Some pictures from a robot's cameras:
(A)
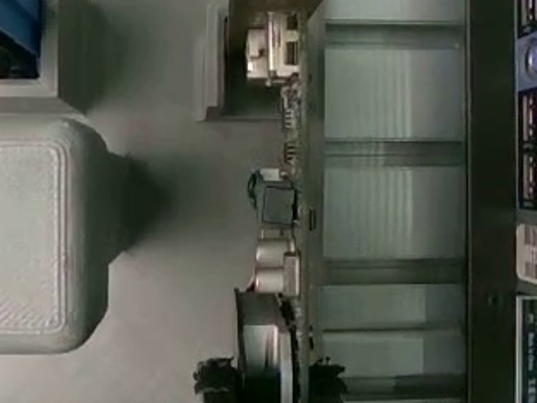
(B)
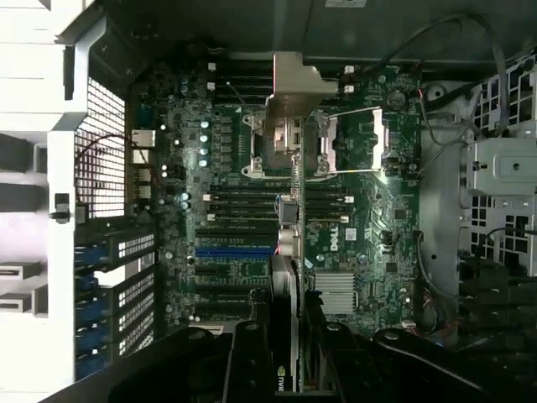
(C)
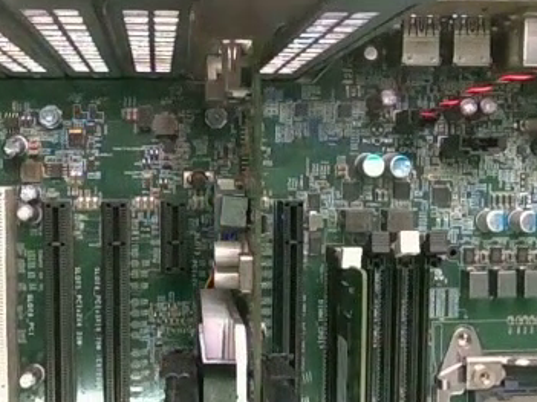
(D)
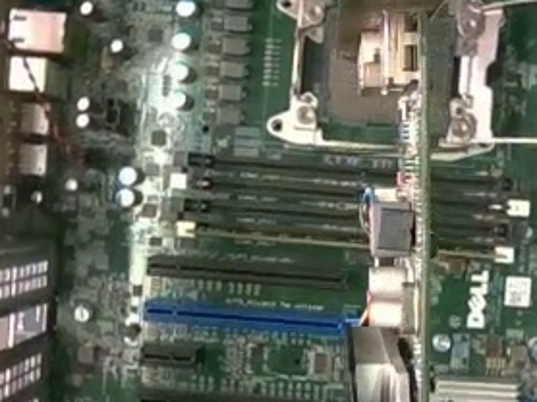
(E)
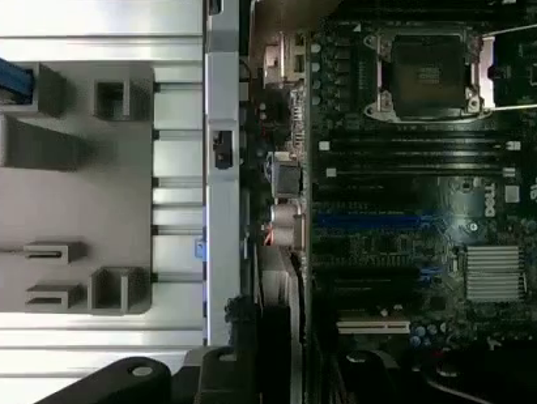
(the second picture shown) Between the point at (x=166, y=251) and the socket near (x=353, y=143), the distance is 24 centimeters.
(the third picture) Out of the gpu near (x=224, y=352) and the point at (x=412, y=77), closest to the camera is the gpu near (x=224, y=352).
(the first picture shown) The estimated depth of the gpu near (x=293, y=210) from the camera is 15 centimeters.
